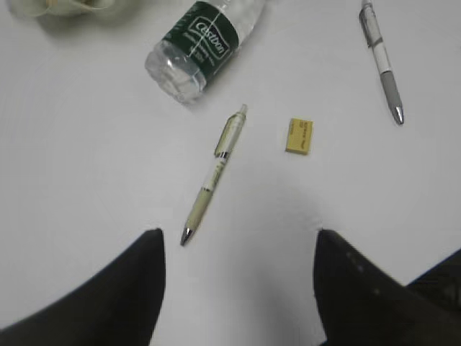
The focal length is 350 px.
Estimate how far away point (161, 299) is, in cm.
11.7
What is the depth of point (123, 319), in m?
0.082
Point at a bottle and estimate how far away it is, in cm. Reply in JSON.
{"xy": [183, 63], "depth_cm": 31.8}
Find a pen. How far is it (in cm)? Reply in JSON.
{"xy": [234, 125], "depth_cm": 34.6}
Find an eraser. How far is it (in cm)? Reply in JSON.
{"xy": [300, 135], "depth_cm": 33.7}
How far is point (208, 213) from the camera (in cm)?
33.2
